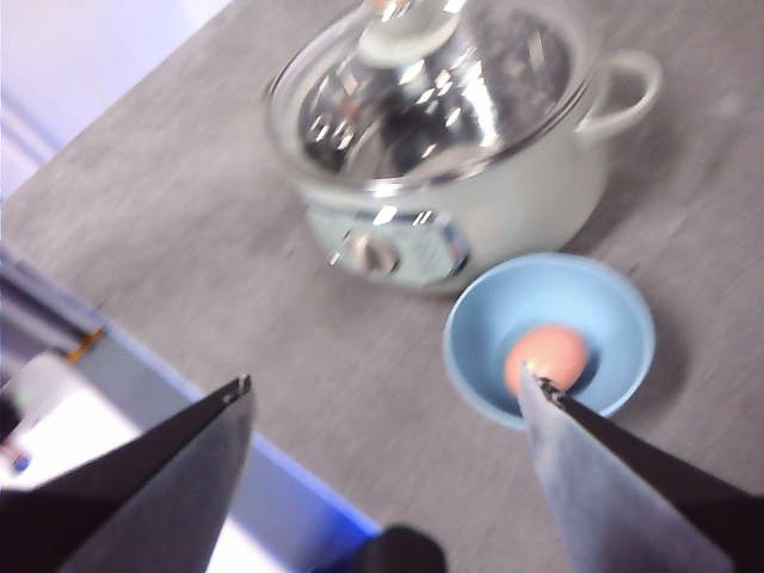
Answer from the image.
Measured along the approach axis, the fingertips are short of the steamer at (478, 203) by 21.0 centimetres.
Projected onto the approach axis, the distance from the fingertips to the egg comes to 18.6 centimetres.
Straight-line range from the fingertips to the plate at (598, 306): 26.3 centimetres.
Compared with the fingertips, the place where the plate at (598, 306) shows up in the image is higher.
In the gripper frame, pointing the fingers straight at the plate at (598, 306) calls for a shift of 13.8 centimetres right and 7.0 centimetres down.
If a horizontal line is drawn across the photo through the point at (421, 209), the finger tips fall below it.
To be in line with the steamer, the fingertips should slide 5.4 centimetres right.
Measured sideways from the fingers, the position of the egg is 9.9 centimetres right.
